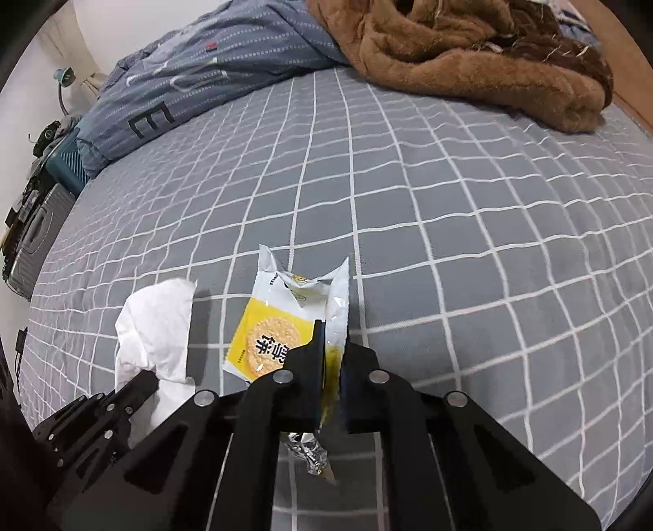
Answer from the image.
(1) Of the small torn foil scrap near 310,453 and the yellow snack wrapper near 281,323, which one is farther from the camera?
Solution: the yellow snack wrapper
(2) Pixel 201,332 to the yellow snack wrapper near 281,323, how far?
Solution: ~2.9 inches
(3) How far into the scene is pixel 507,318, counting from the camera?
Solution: ~5.1 inches
